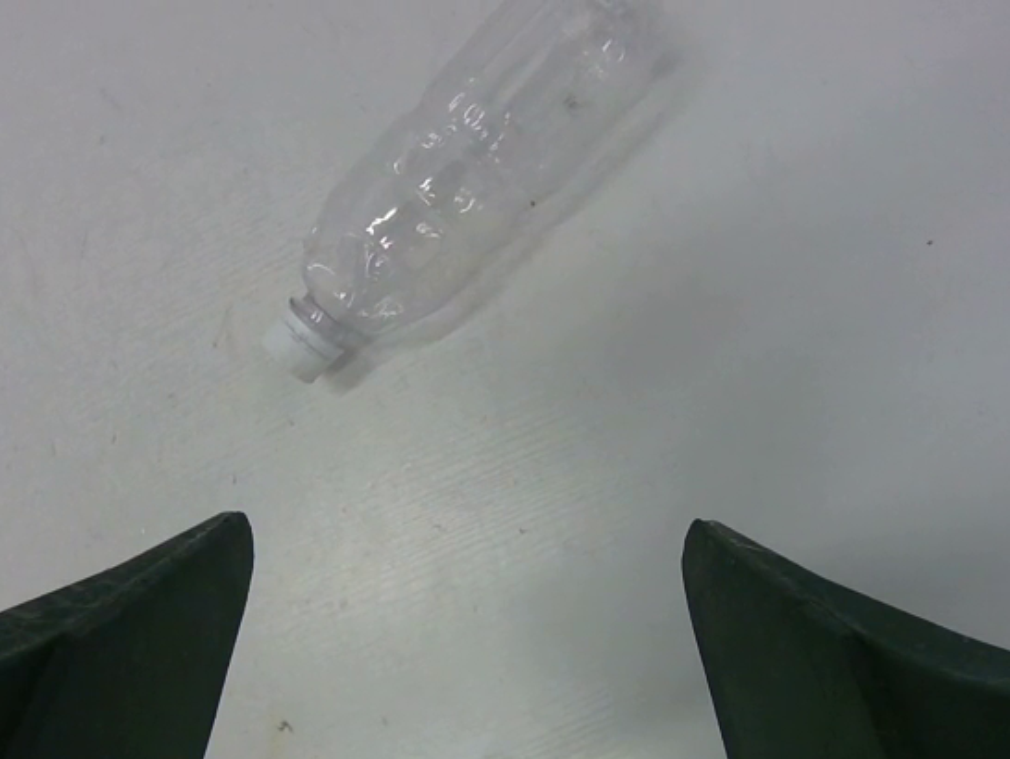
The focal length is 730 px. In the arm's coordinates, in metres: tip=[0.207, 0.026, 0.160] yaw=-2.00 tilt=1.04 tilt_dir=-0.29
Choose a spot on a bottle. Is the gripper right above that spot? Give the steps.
Bottle: at (511, 119)
Where the gripper would land: (555, 545)
Error right in the image ≈ -0.013 m
Error up in the image ≈ 0.172 m
Image right, in the arm's axes = (cos(yaw), sin(yaw)) = (cos(-2.00), sin(-2.00)) = (-0.416, -0.909)
Image up, in the arm's axes = (-sin(yaw), cos(yaw)) = (0.909, -0.416)
Move = error right * image right + error up * image up = -0.013 * (-0.416, -0.909) + 0.172 * (0.909, -0.416) = (0.162, -0.060) m
Goal = tip + move = (0.207, 0.026) + (0.162, -0.060) = (0.369, -0.034) m
Distance to move = sqrt(0.162^2 + (-0.060)^2) = 0.173 m
Lined up (within 0.02 m)? 0.173 >= 0.02, so no
